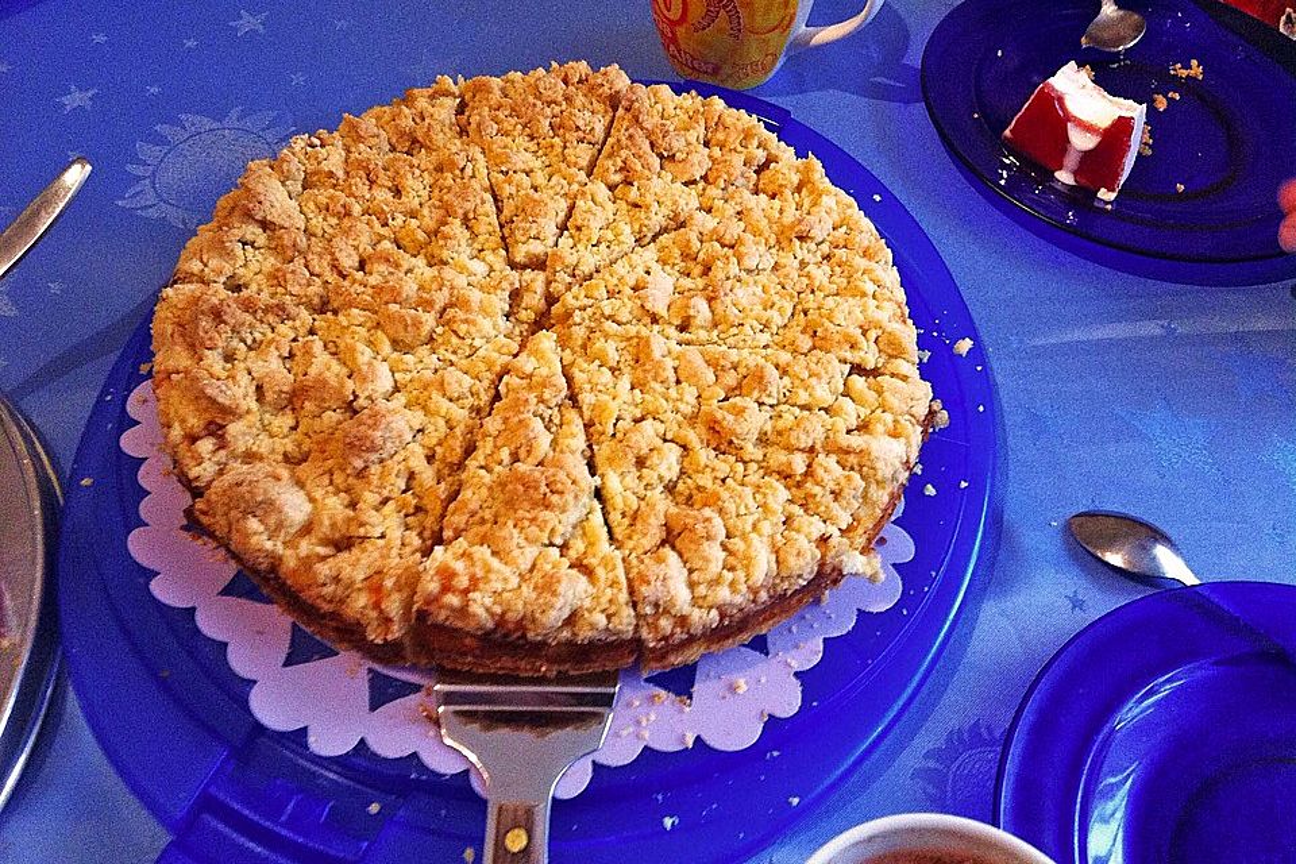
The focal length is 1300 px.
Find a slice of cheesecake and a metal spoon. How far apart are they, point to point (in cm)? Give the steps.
Slice of cheesecake: at (1079, 131), depth ≈ 50.3 cm
Metal spoon: at (1130, 546), depth ≈ 43.9 cm
Offset in the image plane ≈ 15.5 cm
Depth offset = 50.3 − 43.9 = 6.4 cm
Straight-line distance = √(offset in the image plane² + depth offset²) = √(15.5² + 6.4²) = 16.8 cm
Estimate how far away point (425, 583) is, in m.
0.36
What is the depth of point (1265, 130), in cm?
54.3
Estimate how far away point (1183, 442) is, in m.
0.47
